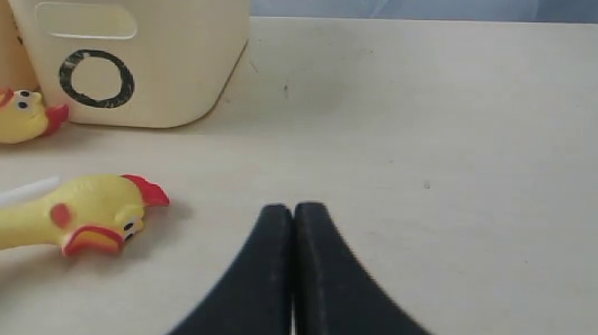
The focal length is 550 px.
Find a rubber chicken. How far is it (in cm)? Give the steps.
Location: (8, 116)
Edge pixels: (1, 91), (1, 142)
Apparent size = 142 - 91 = 51 px
Physical size ~ 4.2 cm
Distance = focal length * physical size / apparent size = 550 * 4.2 / 51 = 45.3 cm
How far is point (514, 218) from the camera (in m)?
0.387
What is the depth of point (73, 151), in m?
0.466
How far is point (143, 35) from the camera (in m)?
0.428
